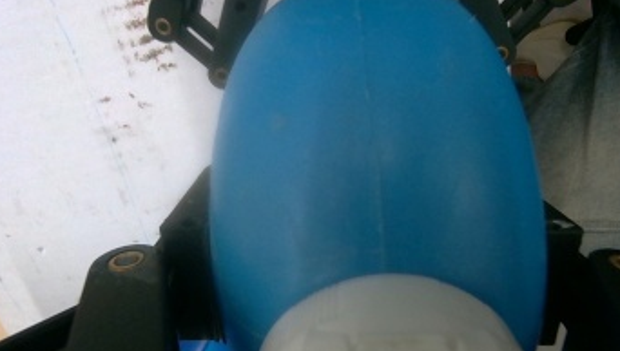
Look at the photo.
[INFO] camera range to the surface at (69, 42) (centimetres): 28.4
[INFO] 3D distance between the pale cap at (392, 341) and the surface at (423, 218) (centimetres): 2.3
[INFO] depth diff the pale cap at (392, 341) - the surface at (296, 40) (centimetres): -2.4
